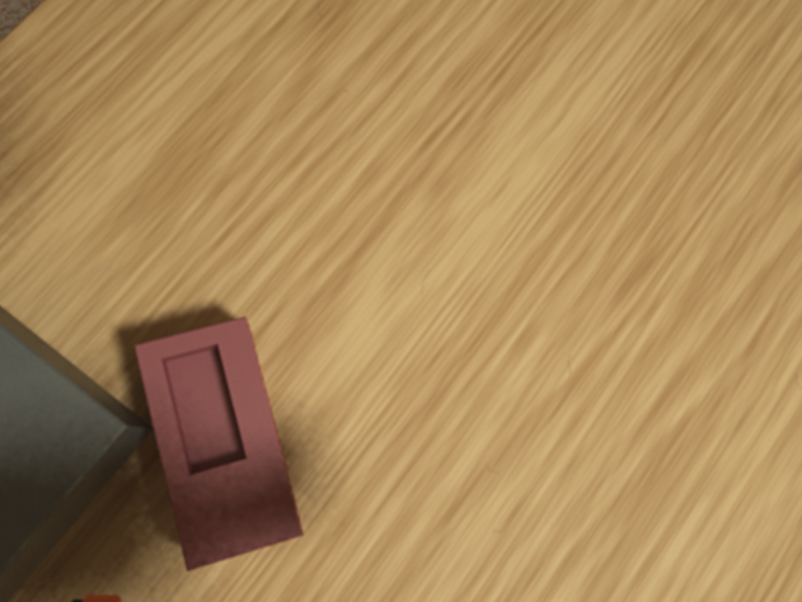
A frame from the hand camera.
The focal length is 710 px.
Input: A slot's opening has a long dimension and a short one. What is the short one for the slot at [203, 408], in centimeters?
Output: Roughly 1.7 cm
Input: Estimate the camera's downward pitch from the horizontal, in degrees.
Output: Roughly 76°
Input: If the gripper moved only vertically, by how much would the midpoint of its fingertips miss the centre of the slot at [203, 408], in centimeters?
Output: Roughly 5.5 cm
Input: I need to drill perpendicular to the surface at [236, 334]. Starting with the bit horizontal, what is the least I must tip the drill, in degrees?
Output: Roughly 90°
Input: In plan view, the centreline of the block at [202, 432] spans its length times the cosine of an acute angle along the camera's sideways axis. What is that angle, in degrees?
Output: Roughly 73°
